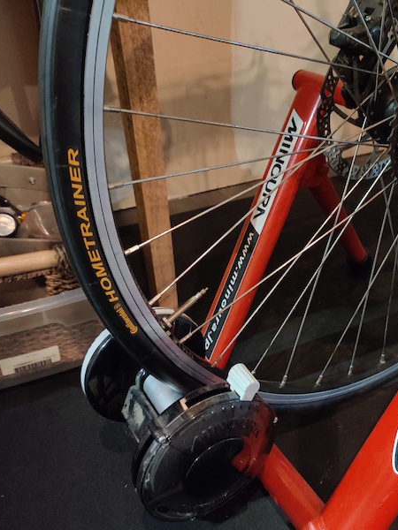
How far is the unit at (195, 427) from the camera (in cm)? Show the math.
Edges: (94, 409), (271, 410)
Actual span: about 16.1 cm
Span in the image = sqrt((271 - 94)^2 + (410 - 409)^2) = 177 px
Focal length: about 550 px
Distance = focal length * actual span / span in the image = 550 * 16.1 / 177 = 50.0 cm
